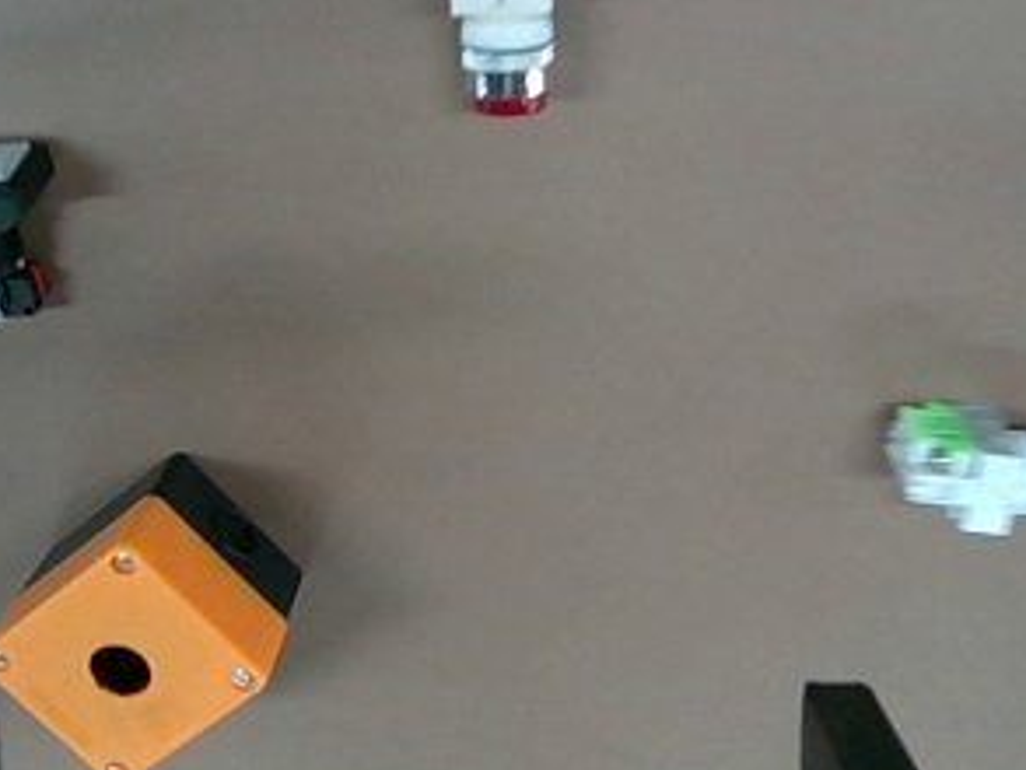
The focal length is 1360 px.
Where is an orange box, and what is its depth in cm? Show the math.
Location: (145, 628)
Endpoints: (50, 726), (253, 523)
Apparent size = √((253 - 50)² + (726 - 523)²) = 287 px
Real size ≈ 9.6 cm
Depth = focal length · real size / apparent size = 1360 · 9.6 / 287 = 45.5 cm
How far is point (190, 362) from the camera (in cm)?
48.7
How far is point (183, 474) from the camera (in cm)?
49.2
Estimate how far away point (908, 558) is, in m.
0.492
